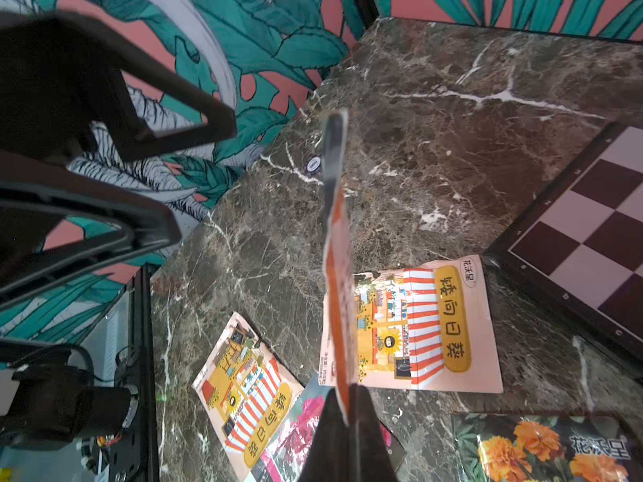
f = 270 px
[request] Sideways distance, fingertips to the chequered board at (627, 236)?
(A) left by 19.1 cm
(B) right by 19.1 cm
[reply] (B)
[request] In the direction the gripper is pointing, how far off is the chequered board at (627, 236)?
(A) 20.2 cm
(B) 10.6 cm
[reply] (B)
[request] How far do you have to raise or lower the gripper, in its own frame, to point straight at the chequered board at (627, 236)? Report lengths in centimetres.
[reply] Up by 1.3 cm.
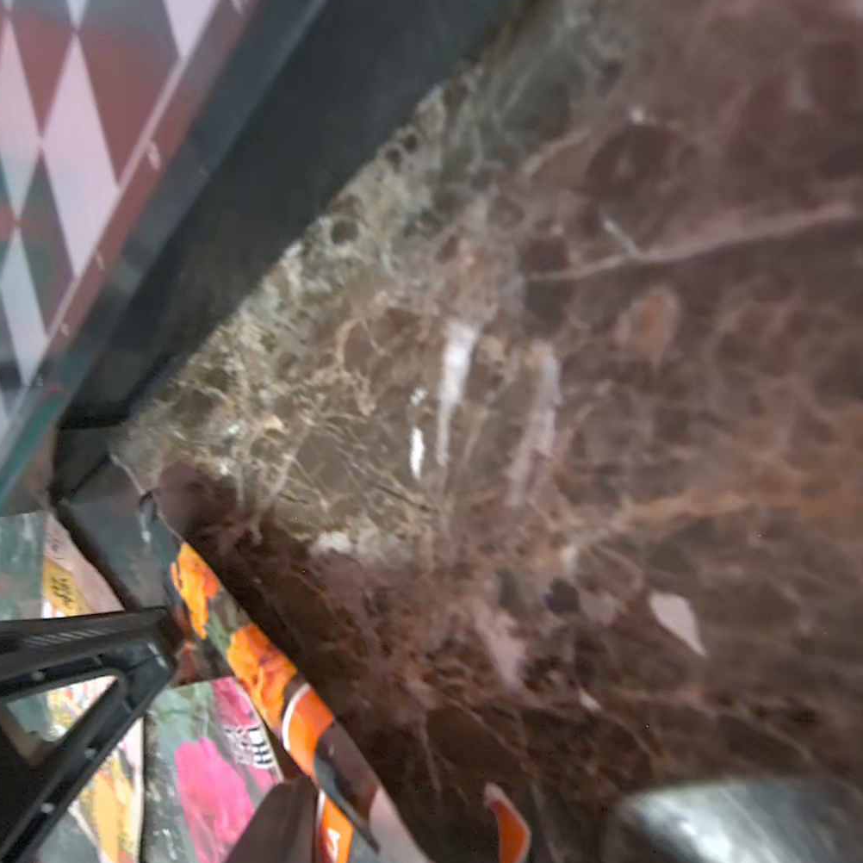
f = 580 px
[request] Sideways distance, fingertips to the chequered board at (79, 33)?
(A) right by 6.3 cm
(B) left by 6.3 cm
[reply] (B)
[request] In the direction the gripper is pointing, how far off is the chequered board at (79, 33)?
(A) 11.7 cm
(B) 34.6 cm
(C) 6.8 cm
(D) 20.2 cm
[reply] (C)
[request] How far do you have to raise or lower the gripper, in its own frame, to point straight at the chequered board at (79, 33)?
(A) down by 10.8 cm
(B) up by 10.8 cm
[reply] (B)
